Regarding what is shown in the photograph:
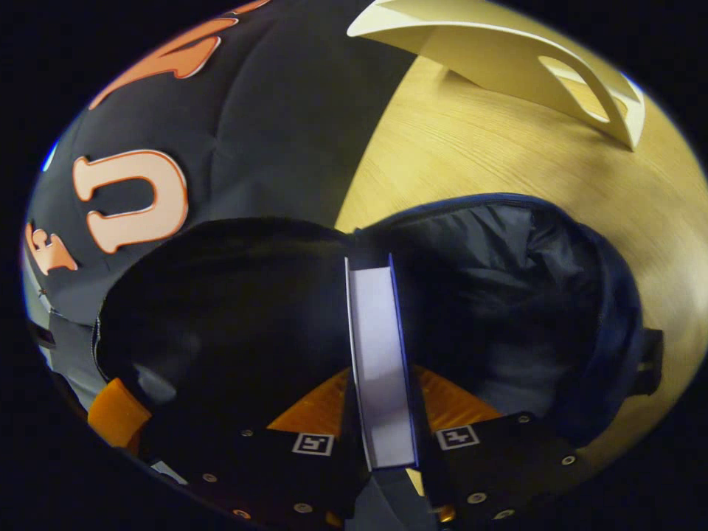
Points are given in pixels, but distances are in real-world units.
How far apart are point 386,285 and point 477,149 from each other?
0.680ft

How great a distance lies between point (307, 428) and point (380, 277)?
134mm

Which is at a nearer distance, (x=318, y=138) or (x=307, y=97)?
(x=307, y=97)

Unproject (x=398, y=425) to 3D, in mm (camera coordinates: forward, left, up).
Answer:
(106, -25, -106)

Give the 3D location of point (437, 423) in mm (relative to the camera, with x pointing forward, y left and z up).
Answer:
(70, -33, -72)

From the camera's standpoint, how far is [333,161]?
1.502 feet

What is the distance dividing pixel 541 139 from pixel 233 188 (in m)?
0.510

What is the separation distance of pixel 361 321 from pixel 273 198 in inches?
16.84

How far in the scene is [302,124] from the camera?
35.9 cm

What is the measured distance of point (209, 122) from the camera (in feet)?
0.892

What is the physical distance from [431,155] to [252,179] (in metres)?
0.343

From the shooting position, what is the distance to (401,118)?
33.4 centimetres

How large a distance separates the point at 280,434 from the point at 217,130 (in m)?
0.467

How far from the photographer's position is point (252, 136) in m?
0.339

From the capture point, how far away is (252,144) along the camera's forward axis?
0.354m

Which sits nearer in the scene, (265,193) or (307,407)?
(307,407)

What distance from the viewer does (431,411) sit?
81 millimetres

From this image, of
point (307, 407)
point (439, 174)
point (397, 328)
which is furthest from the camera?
point (439, 174)

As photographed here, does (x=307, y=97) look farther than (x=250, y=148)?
No

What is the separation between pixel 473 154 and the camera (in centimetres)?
21.8

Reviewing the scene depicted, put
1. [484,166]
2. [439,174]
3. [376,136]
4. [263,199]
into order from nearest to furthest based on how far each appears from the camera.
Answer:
[484,166], [439,174], [376,136], [263,199]

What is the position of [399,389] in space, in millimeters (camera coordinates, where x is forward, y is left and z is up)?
(123, -27, -86)

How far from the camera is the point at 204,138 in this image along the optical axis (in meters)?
0.295
